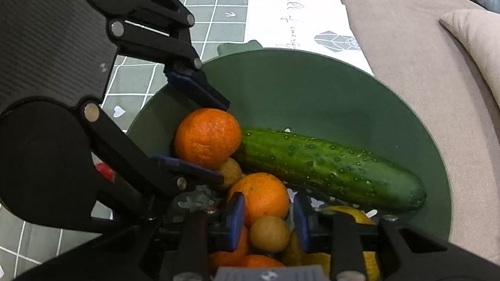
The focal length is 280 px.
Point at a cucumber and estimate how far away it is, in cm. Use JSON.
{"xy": [357, 177], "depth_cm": 16.6}
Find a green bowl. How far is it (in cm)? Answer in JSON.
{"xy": [312, 95], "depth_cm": 21.5}
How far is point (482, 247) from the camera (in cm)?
20.3
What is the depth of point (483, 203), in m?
0.225
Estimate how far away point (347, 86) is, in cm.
20.1
